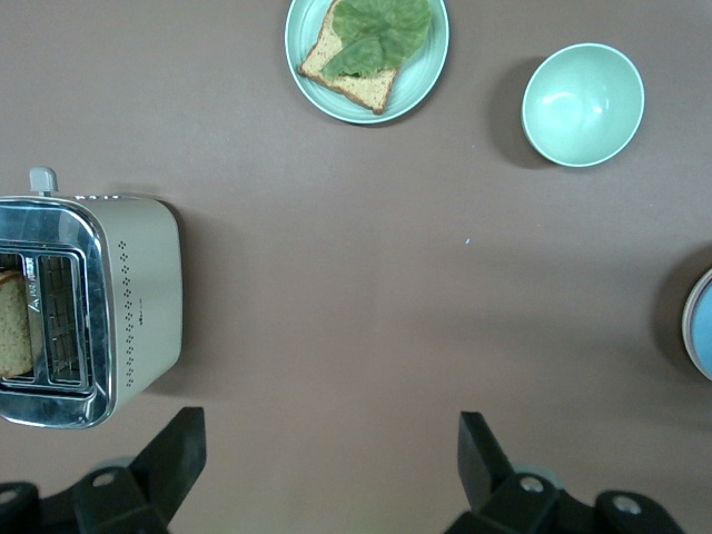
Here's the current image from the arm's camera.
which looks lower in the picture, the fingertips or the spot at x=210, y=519 the spot at x=210, y=519
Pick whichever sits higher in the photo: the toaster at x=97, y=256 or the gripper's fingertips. the toaster at x=97, y=256
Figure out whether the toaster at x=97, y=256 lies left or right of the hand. left
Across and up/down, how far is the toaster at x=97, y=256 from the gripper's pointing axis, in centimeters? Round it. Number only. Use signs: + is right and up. [-25, 5]
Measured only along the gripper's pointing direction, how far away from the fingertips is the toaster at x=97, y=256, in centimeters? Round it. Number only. 27
